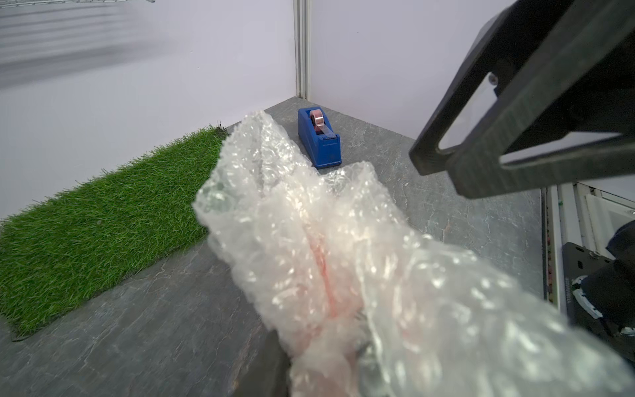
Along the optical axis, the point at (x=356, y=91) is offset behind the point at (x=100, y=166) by 0.220 m.
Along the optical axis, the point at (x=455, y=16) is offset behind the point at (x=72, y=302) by 0.198 m.
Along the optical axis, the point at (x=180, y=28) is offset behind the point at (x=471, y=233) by 0.078 m.
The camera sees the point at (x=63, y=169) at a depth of 0.404 m.
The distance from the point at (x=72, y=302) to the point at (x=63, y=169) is 0.272 m.
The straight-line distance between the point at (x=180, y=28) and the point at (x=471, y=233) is 0.670 m.
